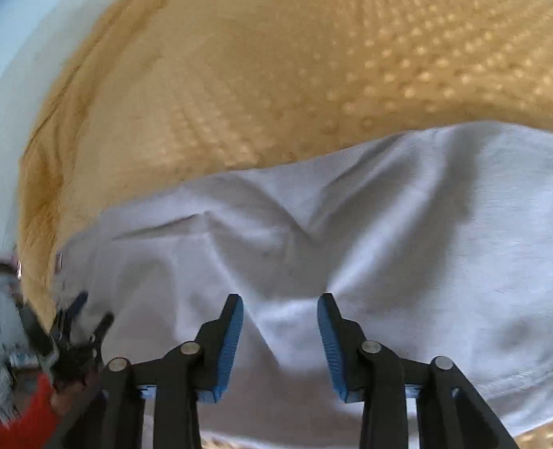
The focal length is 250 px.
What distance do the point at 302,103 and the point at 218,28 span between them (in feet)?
0.75

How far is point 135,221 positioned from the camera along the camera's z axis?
226 millimetres

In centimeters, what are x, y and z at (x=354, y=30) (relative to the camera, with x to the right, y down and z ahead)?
(6.3, -16.0, 14.8)

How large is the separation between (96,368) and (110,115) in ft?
1.39

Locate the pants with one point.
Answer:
(396, 223)

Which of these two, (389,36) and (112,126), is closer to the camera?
(389,36)

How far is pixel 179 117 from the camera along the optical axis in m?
0.23

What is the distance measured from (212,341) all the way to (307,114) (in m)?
0.15

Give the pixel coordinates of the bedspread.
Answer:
(315, 62)

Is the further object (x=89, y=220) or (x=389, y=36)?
(x=89, y=220)

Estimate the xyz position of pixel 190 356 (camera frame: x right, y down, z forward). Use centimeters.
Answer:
(-3.0, 4.5, 7.2)

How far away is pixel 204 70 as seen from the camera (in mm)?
237

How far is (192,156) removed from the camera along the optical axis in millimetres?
206

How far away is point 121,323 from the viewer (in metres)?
0.20

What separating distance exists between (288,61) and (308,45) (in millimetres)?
24

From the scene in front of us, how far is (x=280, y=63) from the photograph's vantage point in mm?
179

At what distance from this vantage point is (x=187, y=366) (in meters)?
0.07

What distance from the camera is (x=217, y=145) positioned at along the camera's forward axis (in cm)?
19.2

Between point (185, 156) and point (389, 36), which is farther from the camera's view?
point (185, 156)
